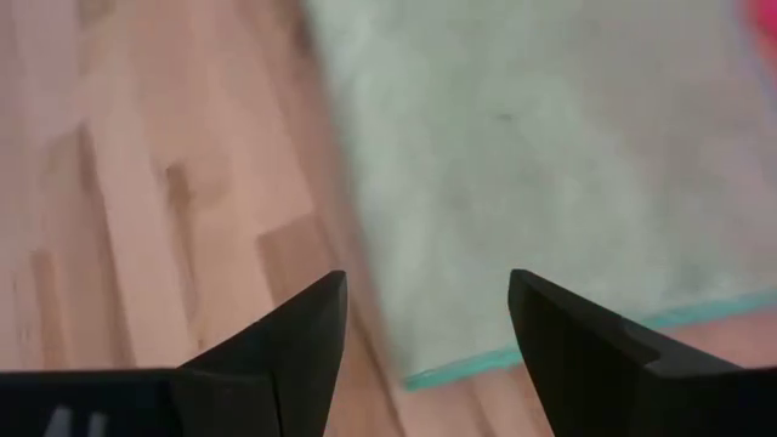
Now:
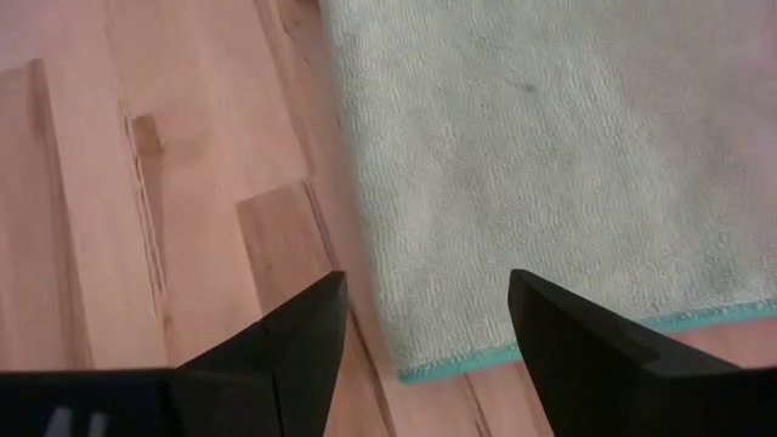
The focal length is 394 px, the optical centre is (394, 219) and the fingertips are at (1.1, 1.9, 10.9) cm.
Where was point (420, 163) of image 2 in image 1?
[415, 190]
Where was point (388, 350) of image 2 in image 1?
[394, 357]
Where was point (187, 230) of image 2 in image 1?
[215, 262]
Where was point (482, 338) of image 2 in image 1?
[480, 343]
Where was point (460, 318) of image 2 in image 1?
[458, 325]
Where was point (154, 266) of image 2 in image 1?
[188, 295]
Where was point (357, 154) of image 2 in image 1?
[357, 185]
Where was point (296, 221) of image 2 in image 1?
[308, 249]
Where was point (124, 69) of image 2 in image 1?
[155, 127]
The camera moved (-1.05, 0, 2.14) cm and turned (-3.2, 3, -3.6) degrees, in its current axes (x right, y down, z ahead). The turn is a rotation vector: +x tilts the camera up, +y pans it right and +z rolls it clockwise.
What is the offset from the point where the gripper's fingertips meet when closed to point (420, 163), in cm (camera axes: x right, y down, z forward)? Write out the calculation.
Same point in image 1: (415, 190)
Lens distortion: small
Corrected for the turn = (415, 190) rotated by (3.2, -3, 3.6) degrees = (397, 169)
Disparity in x = 397 − 420 = -23 px
Pixels from centre = 397 − 394 = 3 px
Depth = (focal length × move right − pixels from centre × move ahead) ÷ disparity = (394 × (-1.05) − 3 × 2.14) ÷ (-23) = (-413.7 − 6.42) ÷ (-23) = -420.12 ÷ (-23) = 18.3 cm
Right of the camera = (x − centre x) × depth ÷ focal length = (420 − 394) × 18.3 ÷ 394 = 1.2 cm
Down from the camera = (y − centre y) × depth ÷ focal length = (163 − 219) × 18.3 ÷ 394 = -2.6 cm
Offset = (right, down, depth) − fingertips = (1.2, -2.6, 18.3) − (1.1, 1.9, 10.9) = (0.1, -4.5, 7.4) cm
If I closed now, would that point be between the fingertips? no
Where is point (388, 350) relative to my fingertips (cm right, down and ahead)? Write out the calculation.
Same point in image 1: (394, 357)
Lens distortion: small
Corrected for the turn = (394, 357) rotated by (3.2, -3, 3.6) degrees = (366, 332)
Disparity in x = 366 − 388 = -22 px
Pixels from centre = 366 − 394 = -28 px
Depth = (focal length × move right − pixels from centre × move ahead) ÷ disparity = (394 × (-1.05) − (-28) × 2.14) ÷ (-22) = (-413.7 − (-59.92)) ÷ (-22) = -353.78 ÷ (-22) = 16.1 cm
Right of the camera = (x − centre x) × depth ÷ focal length = (388 − 394) × 16.1 ÷ 394 = -0.2 cm
Down from the camera = (y − centre y) × depth ÷ focal length = (350 − 219) × 16.1 ÷ 394 = 5.4 cm
Offset = (right, down, depth) − fingertips = (-0.2, 5.4, 16.1) − (1.1, 1.9, 10.9) = (-1.3, 3.5, 5.2) cm
If I closed now, would that point be between the fingertips? no
